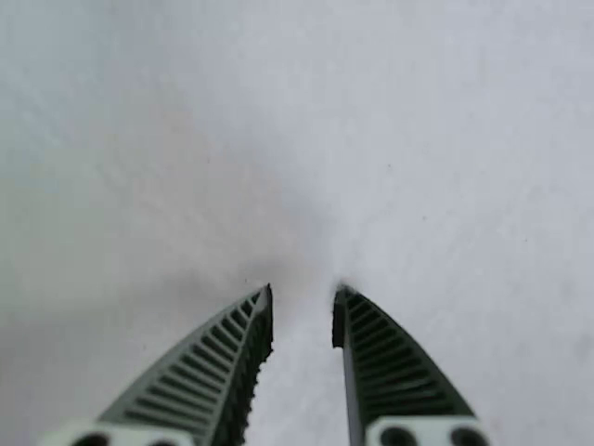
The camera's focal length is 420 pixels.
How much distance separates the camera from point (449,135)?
6 inches
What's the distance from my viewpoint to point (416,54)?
6 inches
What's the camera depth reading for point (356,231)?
6 inches
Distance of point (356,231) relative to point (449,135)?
2 inches
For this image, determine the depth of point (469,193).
6 inches
